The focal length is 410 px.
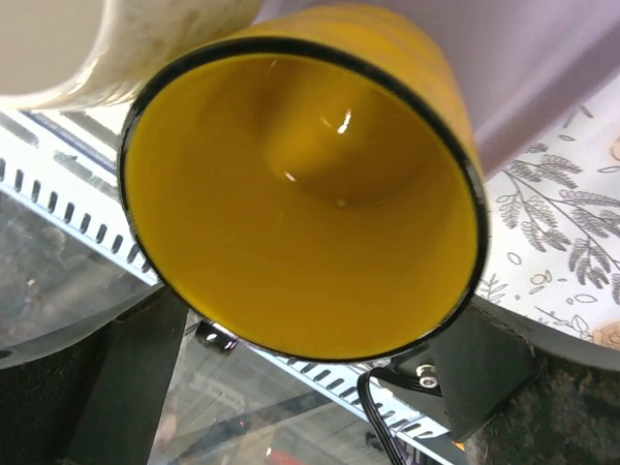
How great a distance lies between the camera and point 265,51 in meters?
0.070

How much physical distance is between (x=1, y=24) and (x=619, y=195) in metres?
0.208

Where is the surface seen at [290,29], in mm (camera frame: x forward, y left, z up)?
(73, 3, 37)

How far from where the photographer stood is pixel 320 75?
15.0 cm

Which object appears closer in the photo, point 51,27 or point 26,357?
point 26,357

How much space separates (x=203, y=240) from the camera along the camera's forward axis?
125mm

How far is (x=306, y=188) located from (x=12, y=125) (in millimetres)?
165

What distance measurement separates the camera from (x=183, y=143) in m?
0.112

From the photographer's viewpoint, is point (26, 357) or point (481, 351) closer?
point (26, 357)

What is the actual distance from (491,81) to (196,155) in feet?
0.342

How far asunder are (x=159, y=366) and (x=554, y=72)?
0.517 ft

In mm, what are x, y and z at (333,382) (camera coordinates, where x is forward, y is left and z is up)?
(270, -15, -100)

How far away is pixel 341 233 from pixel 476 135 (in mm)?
63

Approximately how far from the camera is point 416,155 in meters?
0.157

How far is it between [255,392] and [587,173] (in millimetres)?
252

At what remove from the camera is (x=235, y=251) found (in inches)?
5.20

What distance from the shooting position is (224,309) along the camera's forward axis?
11.9 centimetres

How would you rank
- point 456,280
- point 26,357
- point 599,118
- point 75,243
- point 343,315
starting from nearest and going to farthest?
point 26,357 < point 456,280 < point 343,315 < point 599,118 < point 75,243

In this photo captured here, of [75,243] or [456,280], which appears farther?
[75,243]

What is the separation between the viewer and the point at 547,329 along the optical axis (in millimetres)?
91

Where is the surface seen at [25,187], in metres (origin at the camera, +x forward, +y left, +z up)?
(0.235, 0.168, 0.027)

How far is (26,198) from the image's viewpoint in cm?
24.1

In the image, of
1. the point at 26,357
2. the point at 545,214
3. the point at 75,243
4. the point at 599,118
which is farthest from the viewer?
the point at 75,243
